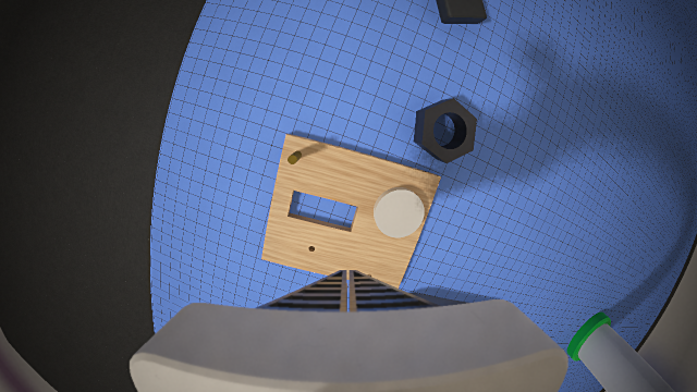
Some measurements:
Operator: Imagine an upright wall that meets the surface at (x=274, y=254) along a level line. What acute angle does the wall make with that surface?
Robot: 90°.
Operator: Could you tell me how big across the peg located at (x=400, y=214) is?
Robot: 36mm.
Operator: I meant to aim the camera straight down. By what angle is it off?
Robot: 16°.
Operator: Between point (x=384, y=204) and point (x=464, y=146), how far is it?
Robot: 68mm.
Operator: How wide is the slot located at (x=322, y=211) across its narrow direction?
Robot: 20mm.
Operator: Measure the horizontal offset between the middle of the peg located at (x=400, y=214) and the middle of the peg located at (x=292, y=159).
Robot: 81mm.
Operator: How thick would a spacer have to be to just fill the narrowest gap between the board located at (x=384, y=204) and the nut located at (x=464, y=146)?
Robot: 11mm.
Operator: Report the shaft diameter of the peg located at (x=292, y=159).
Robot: 6mm.
